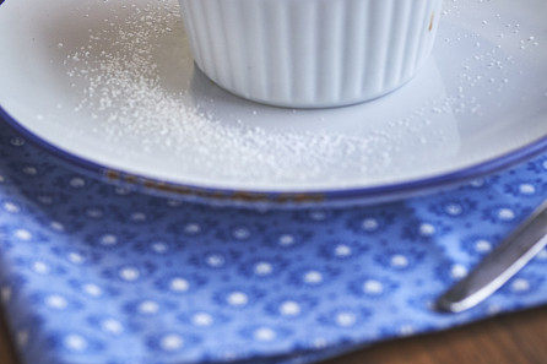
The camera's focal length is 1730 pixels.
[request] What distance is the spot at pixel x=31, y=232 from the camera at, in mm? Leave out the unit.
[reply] 465
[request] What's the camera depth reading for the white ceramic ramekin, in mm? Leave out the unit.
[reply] 496
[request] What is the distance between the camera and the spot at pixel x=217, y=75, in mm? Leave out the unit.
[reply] 518
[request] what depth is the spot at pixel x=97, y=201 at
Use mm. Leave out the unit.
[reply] 482
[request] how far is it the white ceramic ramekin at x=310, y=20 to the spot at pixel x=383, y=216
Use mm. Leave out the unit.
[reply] 61
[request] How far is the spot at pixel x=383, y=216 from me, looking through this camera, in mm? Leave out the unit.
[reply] 472
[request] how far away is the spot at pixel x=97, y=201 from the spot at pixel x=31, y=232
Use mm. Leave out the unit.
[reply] 24
